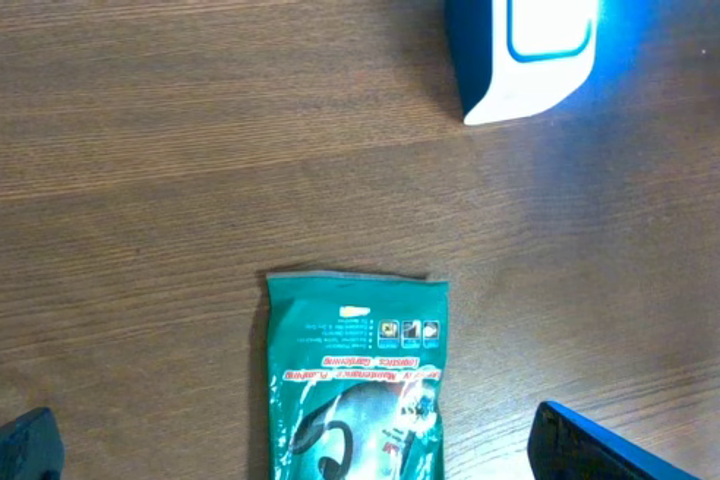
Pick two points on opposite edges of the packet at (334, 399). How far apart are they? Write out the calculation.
Real span ≈ 12.2 cm
Edges: (270, 399), (435, 399)
Span in pixels = 435 - 270 = 165 px
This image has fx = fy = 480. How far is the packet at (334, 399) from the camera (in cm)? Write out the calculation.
Depth = focal length × real span / span in pixels = 480 × 12.2 / 165 = 35.5 cm
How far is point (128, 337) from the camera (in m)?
0.321
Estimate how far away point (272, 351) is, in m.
0.333
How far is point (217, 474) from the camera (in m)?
0.329
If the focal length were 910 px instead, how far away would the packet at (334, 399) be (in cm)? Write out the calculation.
Depth = focal length × real span / span in pixels = 910 × 12.2 / 165 = 67.3 cm
